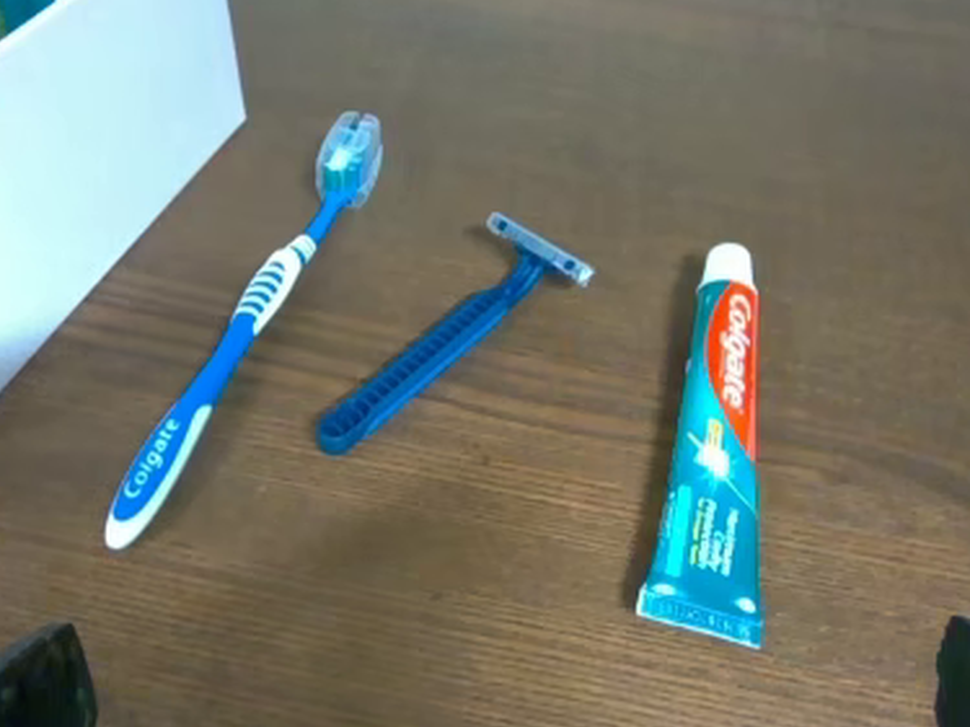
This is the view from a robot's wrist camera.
Query: How far ahead of your fingertips is the blue razor at column 360, row 415, counting only the way the gripper faces?
Result: approximately 0.163 meters
Query: From the wrist cam's point of view, where is the blue toothbrush at column 350, row 156 relative to the gripper's aim, horizontally and vertically?
Result: left by 0.058 meters / up by 0.009 meters
Query: Sideways move to line up with the blue razor at column 360, row 415, please.
Result: left by 0.043 meters
Query: distance left right from fingers to the toothpaste tube at column 699, row 596?
Result: right by 0.056 meters
Query: What's the approach distance from the fingertips to the blue toothbrush at column 350, row 156?
Result: approximately 0.259 meters
